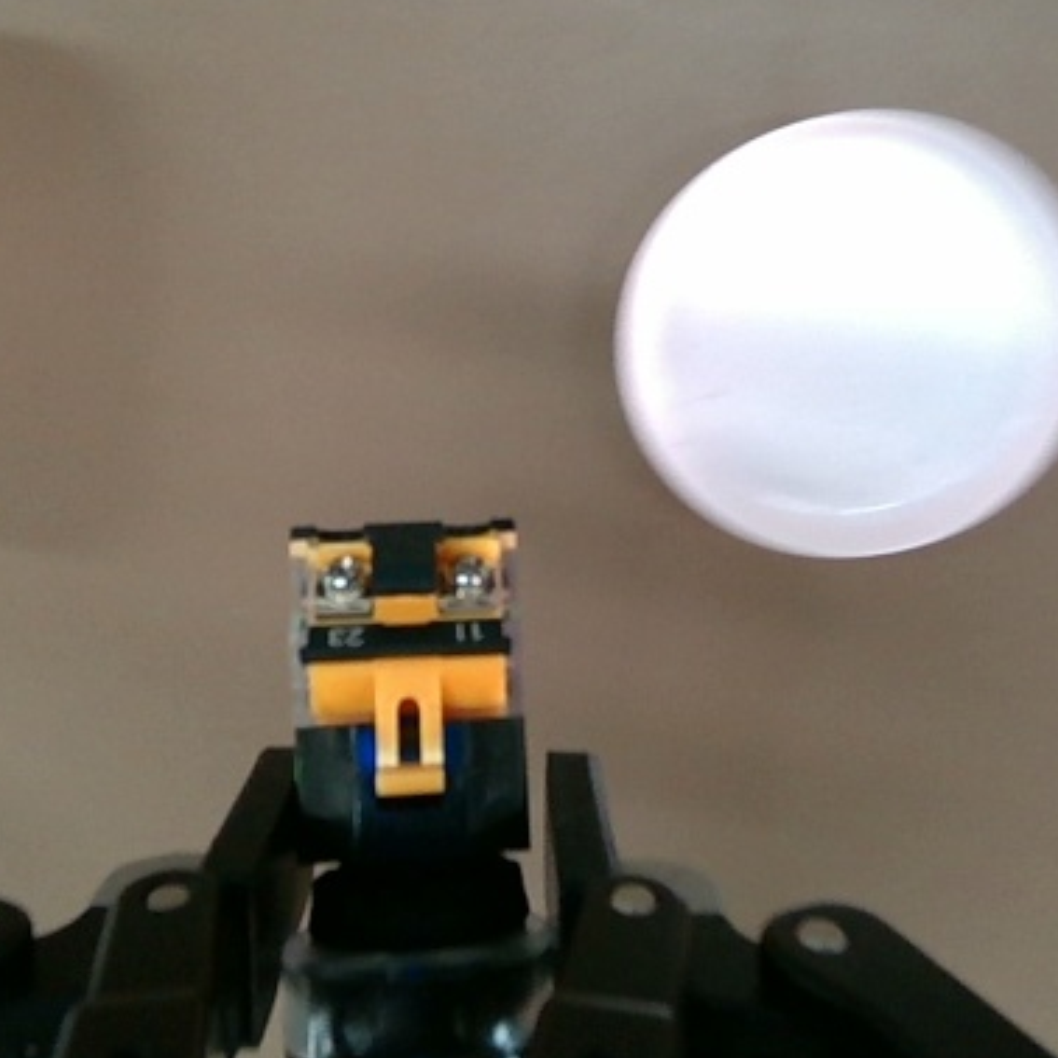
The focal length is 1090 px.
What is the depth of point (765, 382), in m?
0.464
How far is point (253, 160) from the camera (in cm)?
49.1
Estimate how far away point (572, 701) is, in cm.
52.8
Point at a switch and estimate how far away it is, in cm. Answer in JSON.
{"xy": [404, 673], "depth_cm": 13.3}
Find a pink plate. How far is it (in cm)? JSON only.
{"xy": [860, 331], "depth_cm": 45.0}
